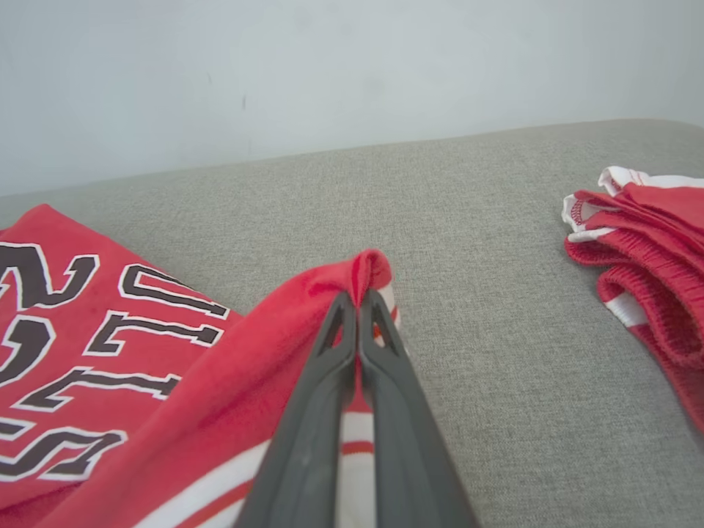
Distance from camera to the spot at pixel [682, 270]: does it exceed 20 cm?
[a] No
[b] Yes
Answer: [a] No
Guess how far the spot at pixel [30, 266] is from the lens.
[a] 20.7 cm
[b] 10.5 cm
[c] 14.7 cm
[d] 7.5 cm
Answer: [a] 20.7 cm
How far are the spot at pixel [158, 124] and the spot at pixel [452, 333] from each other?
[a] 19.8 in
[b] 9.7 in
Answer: [a] 19.8 in
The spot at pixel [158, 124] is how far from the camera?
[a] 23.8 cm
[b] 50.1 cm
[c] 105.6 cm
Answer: [b] 50.1 cm
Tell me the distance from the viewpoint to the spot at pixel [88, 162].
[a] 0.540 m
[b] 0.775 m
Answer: [a] 0.540 m
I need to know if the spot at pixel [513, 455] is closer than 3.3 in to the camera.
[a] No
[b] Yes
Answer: [a] No
